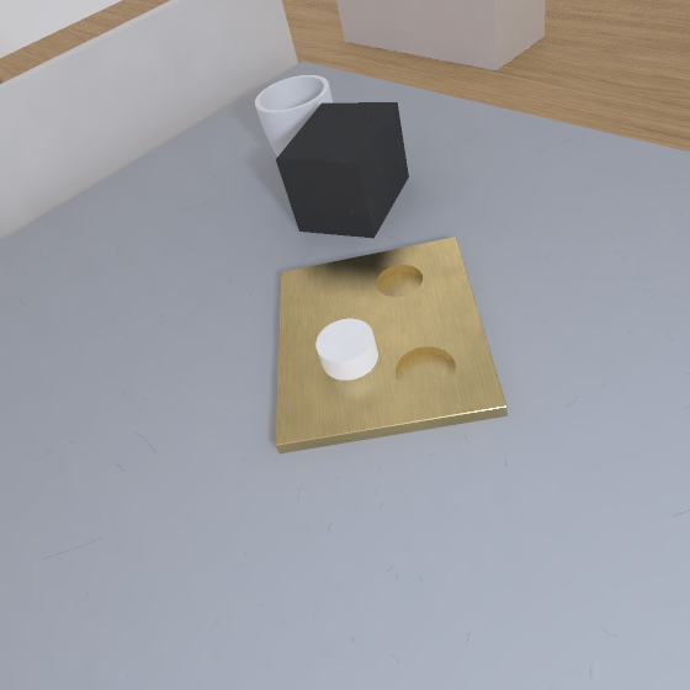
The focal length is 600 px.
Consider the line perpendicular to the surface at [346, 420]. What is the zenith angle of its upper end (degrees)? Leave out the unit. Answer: 0
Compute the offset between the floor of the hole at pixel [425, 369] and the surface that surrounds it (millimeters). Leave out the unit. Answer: 8
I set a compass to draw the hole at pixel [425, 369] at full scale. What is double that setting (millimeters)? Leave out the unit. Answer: 42
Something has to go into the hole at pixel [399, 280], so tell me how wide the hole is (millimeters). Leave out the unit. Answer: 39
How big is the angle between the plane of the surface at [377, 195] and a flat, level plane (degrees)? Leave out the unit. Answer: 90
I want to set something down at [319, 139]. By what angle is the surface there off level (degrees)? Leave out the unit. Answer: 0
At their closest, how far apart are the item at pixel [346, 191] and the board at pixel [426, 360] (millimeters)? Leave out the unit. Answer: 34
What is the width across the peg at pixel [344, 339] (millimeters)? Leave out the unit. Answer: 42
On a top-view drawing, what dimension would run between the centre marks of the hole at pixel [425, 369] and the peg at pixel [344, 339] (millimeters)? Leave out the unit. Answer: 57
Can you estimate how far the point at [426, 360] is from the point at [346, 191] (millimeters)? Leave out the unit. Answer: 178
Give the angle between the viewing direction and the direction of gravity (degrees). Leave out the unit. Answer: 44
